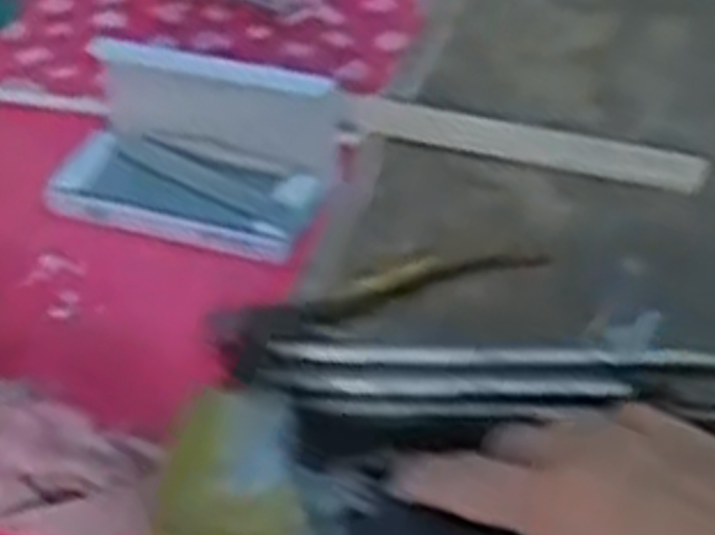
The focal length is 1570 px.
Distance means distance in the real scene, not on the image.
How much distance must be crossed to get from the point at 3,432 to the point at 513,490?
20.0 centimetres

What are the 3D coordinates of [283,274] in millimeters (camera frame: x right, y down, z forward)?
(-34, 3, 721)

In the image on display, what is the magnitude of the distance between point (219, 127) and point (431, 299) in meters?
0.15

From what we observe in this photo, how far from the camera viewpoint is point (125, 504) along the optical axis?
1.901ft

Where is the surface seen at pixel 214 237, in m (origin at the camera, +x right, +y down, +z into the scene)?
(-0.066, -0.014, 0.726)

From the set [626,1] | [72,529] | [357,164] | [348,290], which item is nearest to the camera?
[72,529]

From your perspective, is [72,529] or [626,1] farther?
[626,1]

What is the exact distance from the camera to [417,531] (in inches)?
20.88

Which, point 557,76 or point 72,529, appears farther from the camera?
point 557,76

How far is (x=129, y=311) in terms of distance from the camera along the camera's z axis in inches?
28.75

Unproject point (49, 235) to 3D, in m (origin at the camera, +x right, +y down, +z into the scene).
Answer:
(-0.153, -0.016, 0.771)

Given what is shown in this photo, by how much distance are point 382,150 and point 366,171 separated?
0.069 feet

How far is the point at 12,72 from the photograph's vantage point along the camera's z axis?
33.56 inches

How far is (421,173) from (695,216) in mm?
130

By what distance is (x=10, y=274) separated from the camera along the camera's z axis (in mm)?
763

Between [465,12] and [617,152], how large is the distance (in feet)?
0.57

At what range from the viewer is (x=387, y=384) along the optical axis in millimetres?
605

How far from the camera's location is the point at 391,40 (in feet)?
2.90

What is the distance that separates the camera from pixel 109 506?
0.58 metres

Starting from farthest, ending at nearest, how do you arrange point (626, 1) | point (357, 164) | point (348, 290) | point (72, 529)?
1. point (626, 1)
2. point (357, 164)
3. point (348, 290)
4. point (72, 529)

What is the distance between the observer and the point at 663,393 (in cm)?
60.1

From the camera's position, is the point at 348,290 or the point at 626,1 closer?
the point at 348,290

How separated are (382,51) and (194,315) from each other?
226 millimetres
